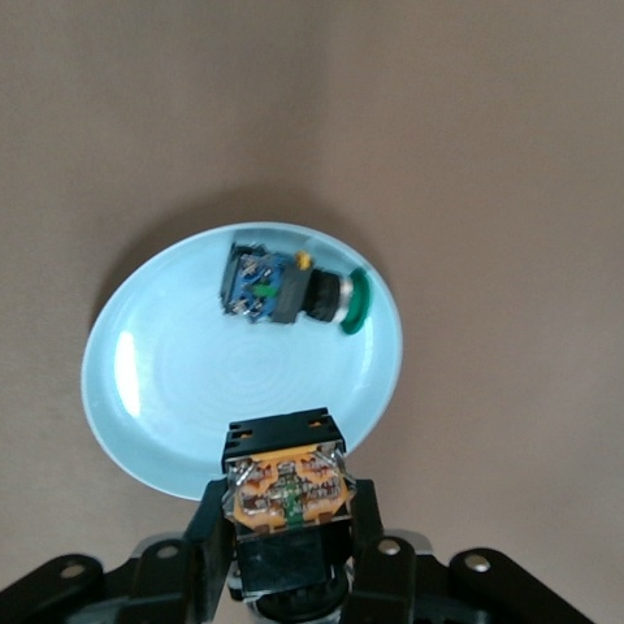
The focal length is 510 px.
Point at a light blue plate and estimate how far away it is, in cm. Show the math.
Position in the image: (177, 369)
Edge pixels: (84, 402), (392, 304)
Size in pixels = sqrt((392 - 84)**2 + (402 - 304)**2) = 323 px
Actual size ~ 18.1 cm
Depth = focal length * actual size / size in pixels = 510 * 18.1 / 323 = 28.6 cm
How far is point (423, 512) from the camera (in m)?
0.43
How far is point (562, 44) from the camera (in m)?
0.29
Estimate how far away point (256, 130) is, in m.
0.26
